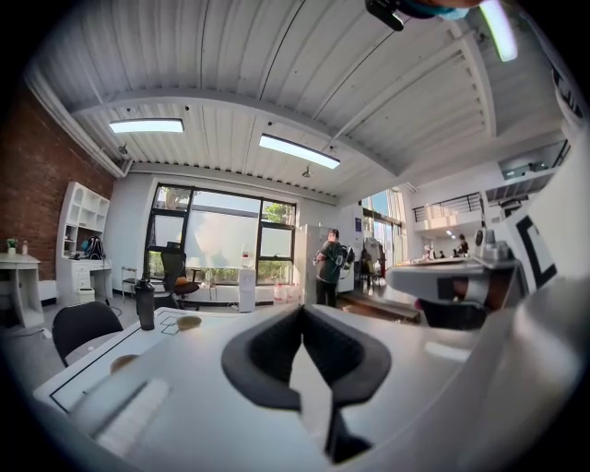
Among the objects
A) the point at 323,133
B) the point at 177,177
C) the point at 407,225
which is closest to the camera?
the point at 323,133

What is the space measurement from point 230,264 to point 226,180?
1.86 meters

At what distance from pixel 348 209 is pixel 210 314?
4227 millimetres

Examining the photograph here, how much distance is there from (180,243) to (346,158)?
3.56 meters

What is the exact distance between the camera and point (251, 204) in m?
3.25

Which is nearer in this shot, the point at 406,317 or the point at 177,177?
the point at 406,317

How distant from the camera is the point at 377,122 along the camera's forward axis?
4.598ft

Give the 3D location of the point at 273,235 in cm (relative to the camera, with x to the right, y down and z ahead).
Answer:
(-65.8, 1.3, 339.4)

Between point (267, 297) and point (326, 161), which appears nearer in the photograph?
point (326, 161)

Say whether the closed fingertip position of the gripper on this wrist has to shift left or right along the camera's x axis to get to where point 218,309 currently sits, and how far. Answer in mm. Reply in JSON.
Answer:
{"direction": "left", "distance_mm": 1581}

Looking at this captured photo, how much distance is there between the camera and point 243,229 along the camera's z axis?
3.11m

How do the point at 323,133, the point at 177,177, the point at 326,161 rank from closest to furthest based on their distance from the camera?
1. the point at 323,133
2. the point at 326,161
3. the point at 177,177

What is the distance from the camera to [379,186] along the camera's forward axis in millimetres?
2678

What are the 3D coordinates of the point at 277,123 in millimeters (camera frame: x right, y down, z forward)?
(-304, -1545, 1608)

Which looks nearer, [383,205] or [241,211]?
[241,211]

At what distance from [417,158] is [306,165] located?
83.61 inches

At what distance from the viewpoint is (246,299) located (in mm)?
2333

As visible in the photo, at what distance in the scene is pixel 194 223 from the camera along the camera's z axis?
2.63 m

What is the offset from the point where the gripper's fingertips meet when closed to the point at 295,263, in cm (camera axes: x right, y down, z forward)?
(-11.5, 64.1, 324.0)

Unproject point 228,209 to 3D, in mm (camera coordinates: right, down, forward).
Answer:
(-1675, -592, 2998)

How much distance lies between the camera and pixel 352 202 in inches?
135.56

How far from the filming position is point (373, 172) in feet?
8.58

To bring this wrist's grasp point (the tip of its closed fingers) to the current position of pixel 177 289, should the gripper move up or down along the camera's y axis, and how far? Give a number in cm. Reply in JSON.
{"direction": "down", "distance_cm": 80.0}

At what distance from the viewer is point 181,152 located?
1910 millimetres

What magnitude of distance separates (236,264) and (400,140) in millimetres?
3906

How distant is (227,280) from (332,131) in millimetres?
3417

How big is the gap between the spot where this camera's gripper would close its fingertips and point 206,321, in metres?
0.77
